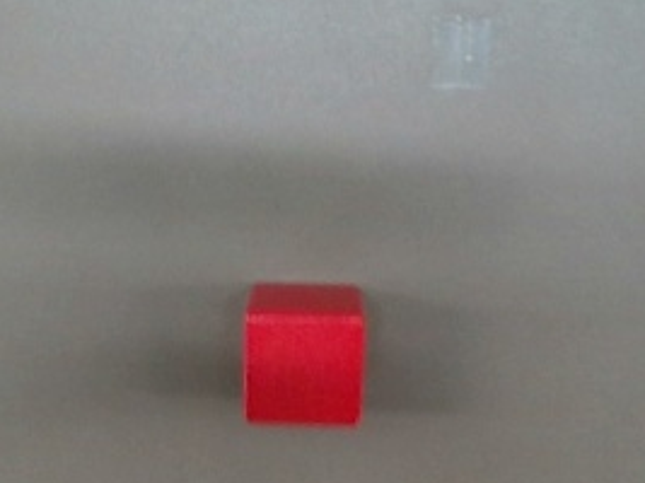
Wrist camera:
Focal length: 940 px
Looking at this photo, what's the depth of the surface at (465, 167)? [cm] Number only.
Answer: 41.4
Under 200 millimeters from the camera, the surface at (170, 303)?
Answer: No
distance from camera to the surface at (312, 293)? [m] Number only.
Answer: 0.412
